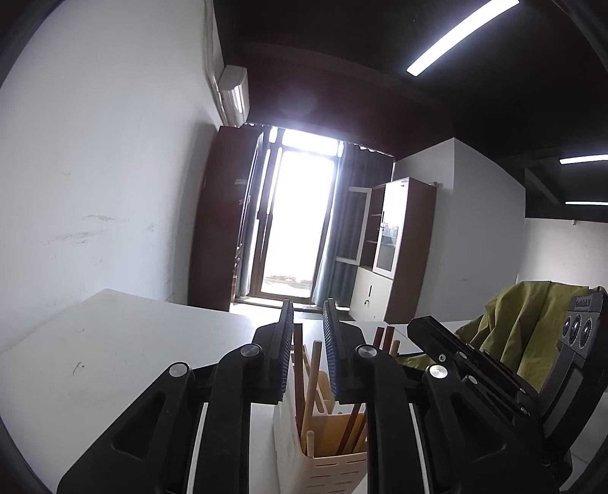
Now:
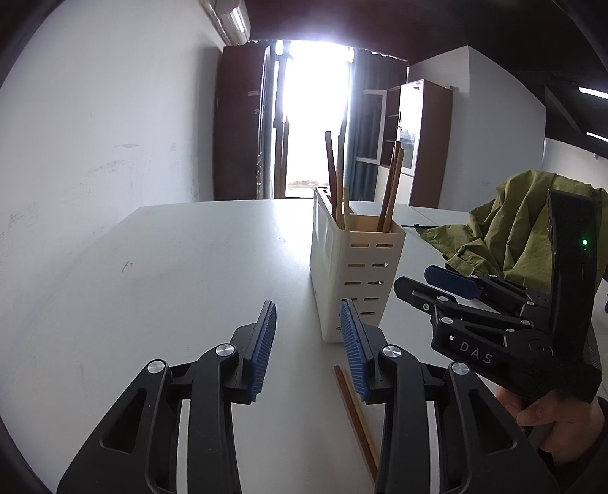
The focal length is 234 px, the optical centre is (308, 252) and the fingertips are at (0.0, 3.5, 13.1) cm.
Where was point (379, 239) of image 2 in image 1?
[347, 458]
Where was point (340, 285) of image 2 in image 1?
[301, 487]
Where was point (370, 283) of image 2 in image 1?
[335, 484]
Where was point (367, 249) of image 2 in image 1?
[333, 467]
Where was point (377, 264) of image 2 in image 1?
[344, 473]
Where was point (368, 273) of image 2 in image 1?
[334, 479]
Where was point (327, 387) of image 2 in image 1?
out of view
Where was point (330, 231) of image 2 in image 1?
[292, 444]
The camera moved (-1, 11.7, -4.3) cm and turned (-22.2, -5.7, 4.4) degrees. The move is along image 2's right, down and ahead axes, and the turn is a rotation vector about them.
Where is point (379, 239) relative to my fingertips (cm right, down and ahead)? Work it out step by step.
Match in image 1: (347, 458)
Lens distortion: too large to triangulate
Depth ~ 22.6 cm
Right of the camera ~ 7.0 cm
Down from the camera ~ -1.2 cm
From the fingertips = (right, down, depth) - fingertips = (7.0, -1.2, 22.6) - (0.0, 3.5, 13.1) = (7.0, -4.7, 9.5) cm
Between the fingers? no
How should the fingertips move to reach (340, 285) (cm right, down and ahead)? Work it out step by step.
Match in image 1: (301, 487)
Lens distortion: too large to triangulate
Depth ~ 24.8 cm
Right of the camera = (x - centre x) * depth / focal length = (340 - 308) * 24.8 / 234 = 3.4 cm
Down from the camera = (y - centre y) * depth / focal length = (285 - 252) * 24.8 / 234 = 3.5 cm
From the fingertips = (right, down, depth) - fingertips = (3.4, 3.5, 24.8) - (0.0, 3.5, 13.1) = (3.4, 0.0, 11.7) cm
Between the fingers? no
